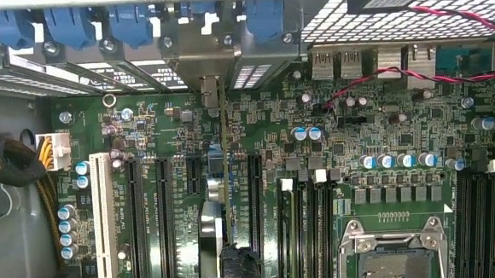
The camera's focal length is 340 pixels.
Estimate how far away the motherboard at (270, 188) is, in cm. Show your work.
Actual span: about 27.6 cm
Edge pixels: (57, 178), (458, 197)
Span in the image = sqrt((458 - 57)^2 + (197 - 178)^2) = 401 px
Distance = focal length * actual span / span in the image = 340 * 27.6 / 401 = 23.4 cm
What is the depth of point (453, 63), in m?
0.217
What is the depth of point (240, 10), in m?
0.111
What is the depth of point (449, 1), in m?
0.106
